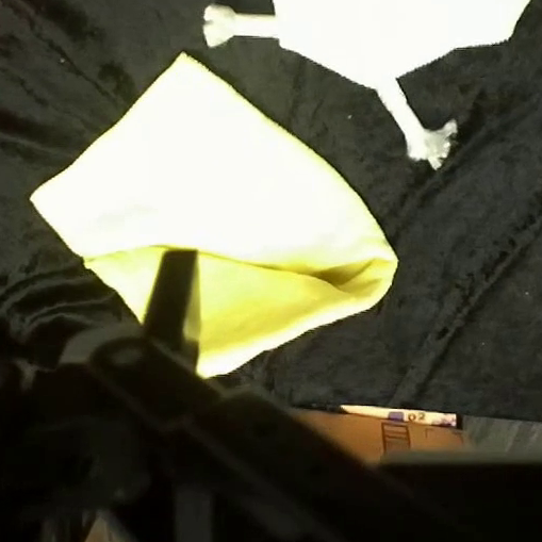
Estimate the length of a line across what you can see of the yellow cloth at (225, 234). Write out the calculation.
Real span ≈ 18.2 cm
Opposite edges: (120, 121), (313, 328)
Span in the image = √((313 - 120)² + (328 - 121)²) = 283 px
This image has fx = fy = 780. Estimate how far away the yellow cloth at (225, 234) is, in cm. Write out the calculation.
Depth = focal length × real span / span in the image = 780 × 18.2 / 283 = 50.2 cm
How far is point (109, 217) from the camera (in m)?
0.512
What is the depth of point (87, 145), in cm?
50.1
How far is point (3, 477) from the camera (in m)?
0.096
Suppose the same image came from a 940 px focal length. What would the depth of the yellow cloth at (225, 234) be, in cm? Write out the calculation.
Depth = focal length × real span / span in the image = 940 × 18.2 / 283 = 60.5 cm
